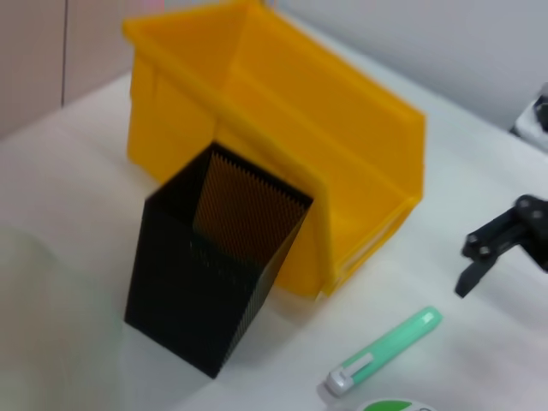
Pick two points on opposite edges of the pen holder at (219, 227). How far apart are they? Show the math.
True size ≈ 12.6 cm
Opposite edges: (153, 339), (254, 166)
Apparent size = √((254 − 153)² + (339 − 166)²) = 200 px
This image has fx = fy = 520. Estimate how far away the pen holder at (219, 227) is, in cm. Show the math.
Depth = focal length × true size / apparent size = 520 × 12.6 / 200 = 32.8 cm
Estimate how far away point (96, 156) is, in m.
0.432
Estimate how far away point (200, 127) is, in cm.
35.6
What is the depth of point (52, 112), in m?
0.452
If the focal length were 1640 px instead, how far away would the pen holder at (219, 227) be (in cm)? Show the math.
Depth = focal length × true size / apparent size = 1640 × 12.6 / 200 = 103.3 cm
